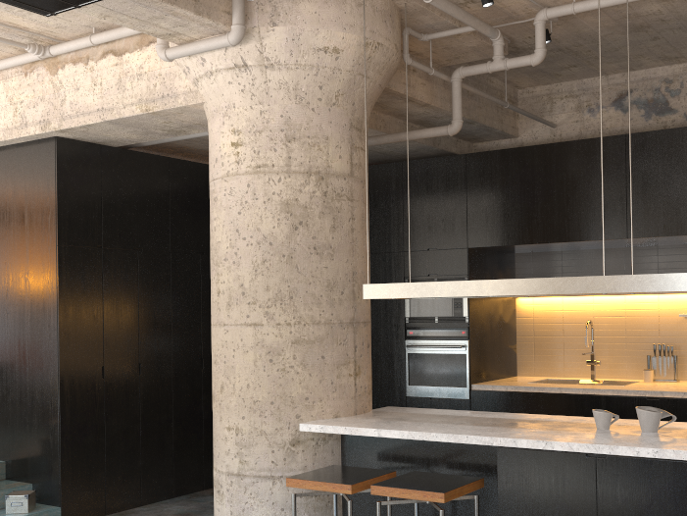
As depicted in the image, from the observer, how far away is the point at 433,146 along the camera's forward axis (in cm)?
824

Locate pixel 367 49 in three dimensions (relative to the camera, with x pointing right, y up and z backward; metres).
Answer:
(0.15, 1.32, -5.57)

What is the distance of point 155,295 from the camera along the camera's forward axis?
767 cm

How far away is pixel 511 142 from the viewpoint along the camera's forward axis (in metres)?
8.66

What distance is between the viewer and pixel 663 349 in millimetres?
7525

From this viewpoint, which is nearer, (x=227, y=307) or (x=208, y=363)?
(x=227, y=307)

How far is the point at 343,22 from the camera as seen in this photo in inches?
213

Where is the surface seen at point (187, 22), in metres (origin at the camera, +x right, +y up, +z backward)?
(-0.90, 1.36, -5.19)

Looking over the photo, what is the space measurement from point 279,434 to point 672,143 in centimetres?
381

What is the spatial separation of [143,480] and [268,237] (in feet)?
10.1

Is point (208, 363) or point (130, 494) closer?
point (130, 494)

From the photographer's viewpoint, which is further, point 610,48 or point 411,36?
point 610,48

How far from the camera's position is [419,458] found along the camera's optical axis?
516cm

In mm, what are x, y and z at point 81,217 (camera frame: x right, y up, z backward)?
(-2074, 318, -7103)

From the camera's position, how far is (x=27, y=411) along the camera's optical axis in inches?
278

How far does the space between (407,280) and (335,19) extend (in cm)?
325

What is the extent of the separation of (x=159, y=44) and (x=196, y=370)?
3.39 metres

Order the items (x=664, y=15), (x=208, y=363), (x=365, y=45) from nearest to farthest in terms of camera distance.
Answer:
(x=365, y=45) → (x=664, y=15) → (x=208, y=363)

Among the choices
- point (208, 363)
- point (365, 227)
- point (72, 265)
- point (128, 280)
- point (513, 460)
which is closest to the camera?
point (513, 460)

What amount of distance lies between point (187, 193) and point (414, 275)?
219cm

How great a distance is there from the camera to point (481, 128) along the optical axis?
8.14m

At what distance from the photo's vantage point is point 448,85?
746cm

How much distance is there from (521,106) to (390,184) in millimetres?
1591
